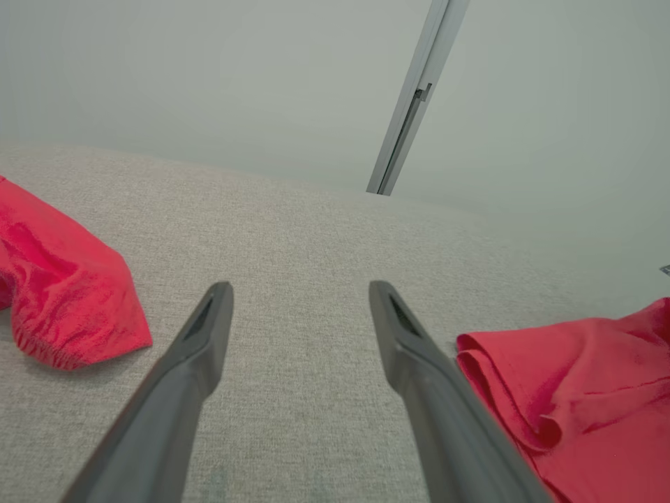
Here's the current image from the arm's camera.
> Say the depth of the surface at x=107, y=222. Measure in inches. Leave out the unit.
10.5
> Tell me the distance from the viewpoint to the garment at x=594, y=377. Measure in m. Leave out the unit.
0.243
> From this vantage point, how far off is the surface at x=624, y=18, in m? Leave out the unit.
0.710
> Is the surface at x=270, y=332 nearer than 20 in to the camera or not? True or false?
True
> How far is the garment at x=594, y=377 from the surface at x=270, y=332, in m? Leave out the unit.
0.228
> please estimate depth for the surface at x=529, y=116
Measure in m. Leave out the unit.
0.799
